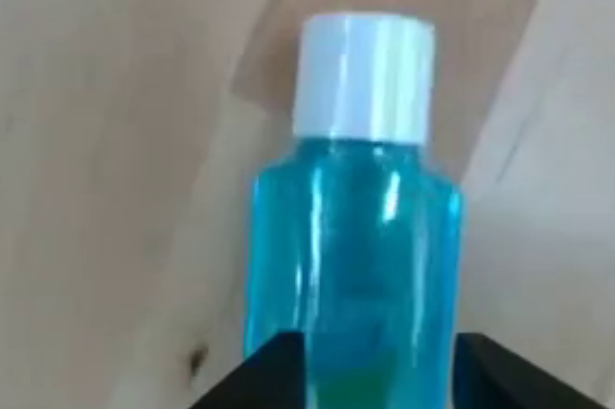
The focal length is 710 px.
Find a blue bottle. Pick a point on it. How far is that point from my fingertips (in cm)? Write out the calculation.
Where the fingertips would meet: pixel (382, 360), depth ≈ 10.9 cm
Blue bottle: pixel (357, 368), depth ≈ 11.2 cm
Ahead = object depth − fingertip depth = 11.2 − 10.9 = 0.3 cm
Right of the fingertips ≈ -0.4 cm
Down from the fingertips ≈ 0.2 cm
Total distance = √(ahead² + right² + down²) = √(0.3² + (-0.4)² + 0.2²) = 0.5 cm
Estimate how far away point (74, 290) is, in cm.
13.3
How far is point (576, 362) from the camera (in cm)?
13.8
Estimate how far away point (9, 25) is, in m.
0.13
